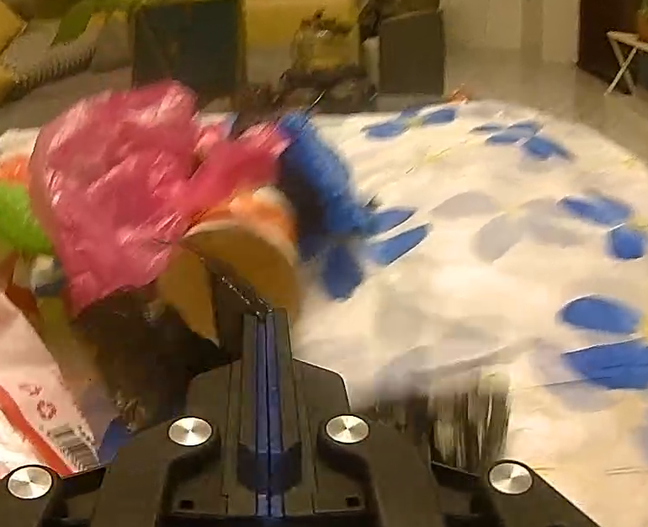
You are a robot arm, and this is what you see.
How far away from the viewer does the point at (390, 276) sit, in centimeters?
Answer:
Around 28.5 cm.
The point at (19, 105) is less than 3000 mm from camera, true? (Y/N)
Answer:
Y.
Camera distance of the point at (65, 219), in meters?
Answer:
Around 0.182 m.
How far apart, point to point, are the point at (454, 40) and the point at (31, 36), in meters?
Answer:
Around 3.861 m.
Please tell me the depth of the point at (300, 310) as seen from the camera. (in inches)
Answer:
Around 10.9 in.
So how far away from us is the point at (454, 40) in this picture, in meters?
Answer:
Around 4.505 m.
